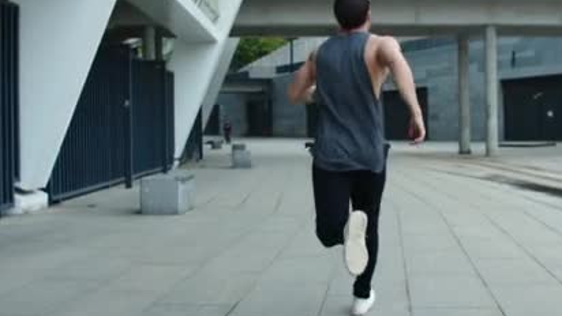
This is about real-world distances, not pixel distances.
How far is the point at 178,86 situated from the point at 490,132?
11944mm

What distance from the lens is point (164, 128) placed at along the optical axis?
62.8 ft

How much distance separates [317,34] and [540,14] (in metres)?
8.14

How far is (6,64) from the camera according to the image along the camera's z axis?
10.1m

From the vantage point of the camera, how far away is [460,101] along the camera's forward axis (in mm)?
29896

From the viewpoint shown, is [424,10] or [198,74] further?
[424,10]

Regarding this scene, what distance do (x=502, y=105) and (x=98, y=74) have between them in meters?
33.6

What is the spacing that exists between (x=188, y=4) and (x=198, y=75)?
17.9ft

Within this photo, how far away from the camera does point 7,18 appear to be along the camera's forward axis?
32.9 ft

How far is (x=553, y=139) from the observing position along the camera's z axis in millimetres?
41111

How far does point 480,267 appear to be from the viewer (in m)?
6.53

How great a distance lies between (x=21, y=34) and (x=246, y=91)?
188 feet

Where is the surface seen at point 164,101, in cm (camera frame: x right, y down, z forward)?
(-286, -139, 1917)

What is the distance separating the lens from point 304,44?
60890mm

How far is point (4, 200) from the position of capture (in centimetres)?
1027

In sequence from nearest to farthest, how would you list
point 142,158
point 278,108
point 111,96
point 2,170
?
point 2,170 < point 111,96 < point 142,158 < point 278,108

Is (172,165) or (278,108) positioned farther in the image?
(278,108)

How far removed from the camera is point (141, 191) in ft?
35.4

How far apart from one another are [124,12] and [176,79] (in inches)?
91.0

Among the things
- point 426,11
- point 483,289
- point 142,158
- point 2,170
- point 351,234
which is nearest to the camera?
point 351,234

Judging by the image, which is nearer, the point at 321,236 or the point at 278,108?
the point at 321,236

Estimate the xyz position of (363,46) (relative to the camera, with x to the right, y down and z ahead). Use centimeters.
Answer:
(48, -65, 453)

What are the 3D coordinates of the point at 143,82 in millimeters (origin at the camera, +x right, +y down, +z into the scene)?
(-3112, -1722, 17747)
